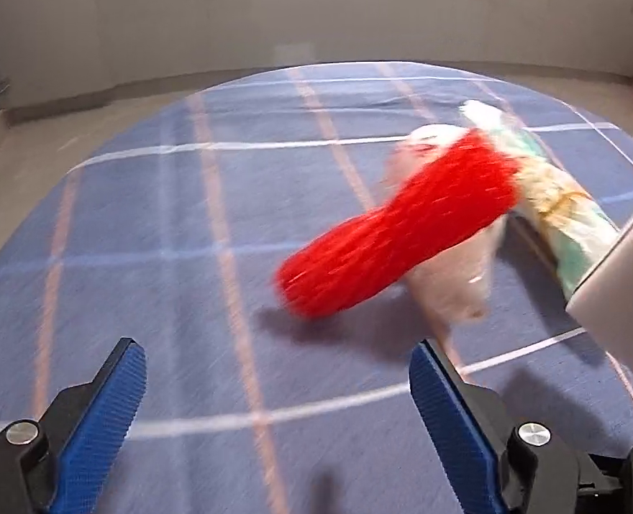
Question: What depth would a depth sensor at the camera report for the spot at (497, 170), in inches? Digits only.
Answer: 6.0

Question: Report the point-to-point distance between the spot at (539, 251) and the spot at (199, 292). In inches, please. Digits only.
Answer: 7.8

Question: From the camera's point of view, is the spot at (539, 251) more than 20 inches away?
Answer: no

Question: Could you check which is nearer to the camera, the spot at (583, 57) or the spot at (382, 301)?
Answer: spot at (382, 301)

Question: Depth check: is the spot at (456, 90) in front of the spot at (199, 292) from the camera's point of view?
Answer: no

